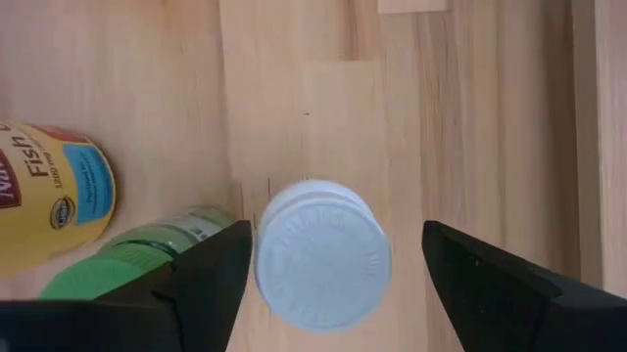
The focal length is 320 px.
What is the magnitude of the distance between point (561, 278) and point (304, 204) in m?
0.06

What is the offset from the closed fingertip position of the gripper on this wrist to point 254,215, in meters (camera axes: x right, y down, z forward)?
(-0.044, 0.004, 0.078)

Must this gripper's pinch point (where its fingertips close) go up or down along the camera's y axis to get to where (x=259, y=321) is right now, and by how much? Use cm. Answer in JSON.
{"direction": "down", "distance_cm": 6.8}

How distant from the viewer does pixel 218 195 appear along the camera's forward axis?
0.19m

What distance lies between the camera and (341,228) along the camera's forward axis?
3.77 inches

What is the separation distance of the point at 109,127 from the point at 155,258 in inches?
4.78

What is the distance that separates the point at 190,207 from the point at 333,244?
11.7 centimetres

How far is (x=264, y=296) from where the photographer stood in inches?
3.75

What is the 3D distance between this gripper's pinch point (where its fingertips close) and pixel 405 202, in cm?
9.2

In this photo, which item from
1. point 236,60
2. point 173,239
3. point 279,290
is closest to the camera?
point 279,290

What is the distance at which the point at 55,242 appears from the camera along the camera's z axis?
142mm

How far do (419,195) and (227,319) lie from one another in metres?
0.14

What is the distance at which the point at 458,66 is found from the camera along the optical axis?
18.7 centimetres

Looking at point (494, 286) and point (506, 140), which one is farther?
point (506, 140)

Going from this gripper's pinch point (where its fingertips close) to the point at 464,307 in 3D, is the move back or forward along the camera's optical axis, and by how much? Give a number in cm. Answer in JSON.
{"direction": "back", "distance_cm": 2.6}

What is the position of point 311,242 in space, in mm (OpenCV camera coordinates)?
(0, 20, 95)

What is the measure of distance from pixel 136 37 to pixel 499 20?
21.3cm

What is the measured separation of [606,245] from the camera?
0.15 metres

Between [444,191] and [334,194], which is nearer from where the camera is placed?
[334,194]

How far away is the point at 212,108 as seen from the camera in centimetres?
18.4

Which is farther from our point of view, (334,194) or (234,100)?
(234,100)

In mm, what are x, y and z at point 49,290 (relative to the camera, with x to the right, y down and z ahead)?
(-75, 32, 89)

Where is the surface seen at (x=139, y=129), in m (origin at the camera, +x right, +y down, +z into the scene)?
(-0.100, -0.028, 0.183)

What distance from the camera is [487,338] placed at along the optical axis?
7.5 centimetres

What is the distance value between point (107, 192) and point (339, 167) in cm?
12.9

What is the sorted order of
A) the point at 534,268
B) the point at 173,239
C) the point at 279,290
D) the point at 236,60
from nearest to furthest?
the point at 534,268 → the point at 279,290 → the point at 173,239 → the point at 236,60

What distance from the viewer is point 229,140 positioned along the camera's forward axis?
185 mm
